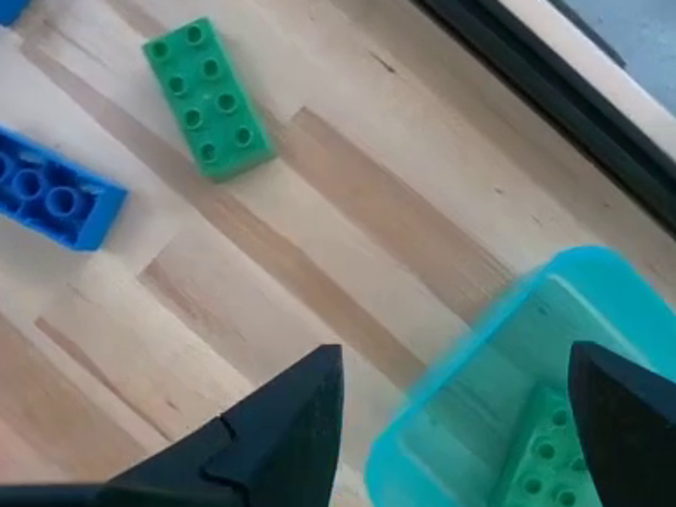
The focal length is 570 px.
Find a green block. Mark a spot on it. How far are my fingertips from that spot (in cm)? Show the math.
Where the fingertips would meet: at (463, 365), depth: about 10.9 cm
Green block: at (201, 90), depth: about 24.4 cm
Forward = object depth - fingertip depth = 24.4 - 10.9 = 13.5 cm
Right of the fingertips: about -10.0 cm
Down from the fingertips: about -9.6 cm
Distance = sqrt(forward^2 + right^2 + down^2) = sqrt(13.5^2 + (-10.0)^2 + (-9.6)^2) = 19.3 cm
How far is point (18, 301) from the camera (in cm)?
26.1
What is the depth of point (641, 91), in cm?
26.4
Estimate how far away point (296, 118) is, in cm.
26.6
